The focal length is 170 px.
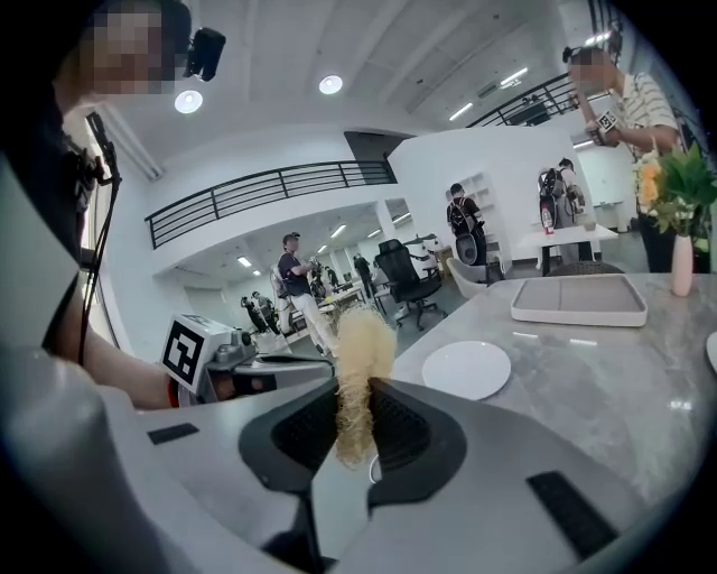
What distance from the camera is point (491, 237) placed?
8.375 feet

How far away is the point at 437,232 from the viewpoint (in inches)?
140.18

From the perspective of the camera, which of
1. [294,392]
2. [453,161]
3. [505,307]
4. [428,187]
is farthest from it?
[428,187]

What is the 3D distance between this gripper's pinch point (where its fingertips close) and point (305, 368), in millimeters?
76

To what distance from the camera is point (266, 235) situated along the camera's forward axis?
10.201 ft

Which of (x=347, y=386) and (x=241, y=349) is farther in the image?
(x=241, y=349)

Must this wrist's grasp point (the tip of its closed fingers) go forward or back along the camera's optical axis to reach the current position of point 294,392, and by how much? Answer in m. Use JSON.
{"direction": "back", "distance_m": 0.031}

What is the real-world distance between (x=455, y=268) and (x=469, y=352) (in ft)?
3.123

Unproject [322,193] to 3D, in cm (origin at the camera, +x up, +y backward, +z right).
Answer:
(205.5, -327.2, -77.5)

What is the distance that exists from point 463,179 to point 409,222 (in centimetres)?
197.9

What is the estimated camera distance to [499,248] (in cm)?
243.7

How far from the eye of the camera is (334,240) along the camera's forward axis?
4564 mm

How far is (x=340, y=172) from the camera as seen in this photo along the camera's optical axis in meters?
3.533

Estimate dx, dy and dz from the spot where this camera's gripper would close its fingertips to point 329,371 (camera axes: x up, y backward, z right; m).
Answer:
(-0.035, -0.064, -0.024)

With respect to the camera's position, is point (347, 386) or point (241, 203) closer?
point (347, 386)

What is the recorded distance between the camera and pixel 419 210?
3.797 metres

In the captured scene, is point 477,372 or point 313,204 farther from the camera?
point 313,204

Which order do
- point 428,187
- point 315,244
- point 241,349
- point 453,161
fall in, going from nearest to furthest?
1. point 241,349
2. point 453,161
3. point 428,187
4. point 315,244

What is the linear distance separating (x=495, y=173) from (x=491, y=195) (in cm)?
40.3

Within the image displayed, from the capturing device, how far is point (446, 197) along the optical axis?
304.4 cm

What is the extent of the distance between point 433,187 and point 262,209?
356.5 cm

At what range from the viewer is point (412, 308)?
2.414 m

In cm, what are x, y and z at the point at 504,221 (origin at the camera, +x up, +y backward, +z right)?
(118.1, -225.8, 251.9)

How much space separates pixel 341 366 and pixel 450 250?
3987 millimetres

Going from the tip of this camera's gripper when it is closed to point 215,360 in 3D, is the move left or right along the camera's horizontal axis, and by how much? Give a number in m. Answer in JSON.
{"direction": "left", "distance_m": 0.139}

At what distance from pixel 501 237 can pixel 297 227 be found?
398.7 cm

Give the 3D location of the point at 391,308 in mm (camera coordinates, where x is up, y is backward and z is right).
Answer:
(-344, -3007, 596)
